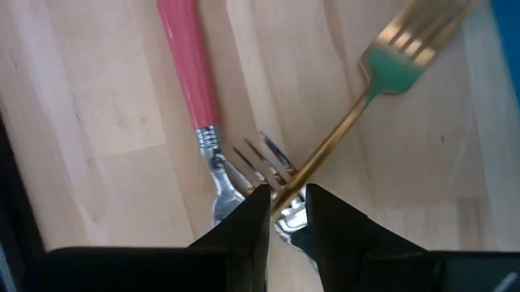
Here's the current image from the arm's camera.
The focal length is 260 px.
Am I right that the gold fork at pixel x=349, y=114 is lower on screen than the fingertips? no
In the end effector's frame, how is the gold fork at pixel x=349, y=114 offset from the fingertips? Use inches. 1.2 inches right; 1.1 inches up; 0.8 inches forward
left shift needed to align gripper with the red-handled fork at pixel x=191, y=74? yes
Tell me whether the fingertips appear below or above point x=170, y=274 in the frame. above
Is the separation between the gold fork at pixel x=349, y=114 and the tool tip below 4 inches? yes
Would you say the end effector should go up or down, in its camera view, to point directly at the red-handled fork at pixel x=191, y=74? up
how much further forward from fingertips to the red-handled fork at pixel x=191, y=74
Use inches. 1.3 inches
